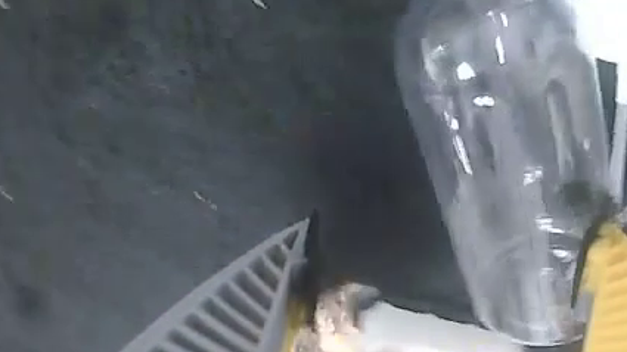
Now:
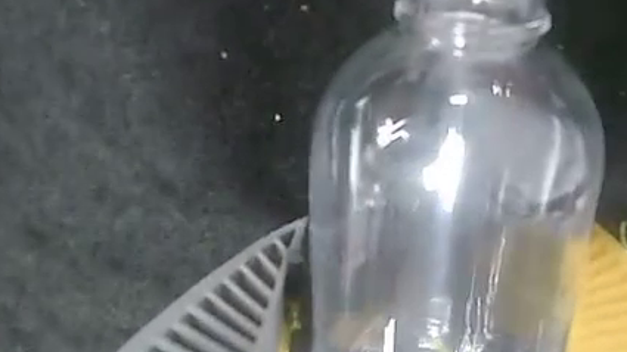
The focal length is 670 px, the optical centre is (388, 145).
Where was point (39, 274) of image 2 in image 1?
out of view
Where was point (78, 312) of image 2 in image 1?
out of view
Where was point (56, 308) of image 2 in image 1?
out of view
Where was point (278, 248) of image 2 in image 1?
on the gripper
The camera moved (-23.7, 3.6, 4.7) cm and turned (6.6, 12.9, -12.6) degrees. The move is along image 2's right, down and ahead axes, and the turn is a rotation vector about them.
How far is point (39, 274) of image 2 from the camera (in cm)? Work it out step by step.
Same point in image 1: out of view, so can't triangulate
Estimated depth ≈ 12.5 cm
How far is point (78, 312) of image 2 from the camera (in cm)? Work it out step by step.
Same point in image 1: out of view, so can't triangulate
Estimated depth ≈ 13.0 cm
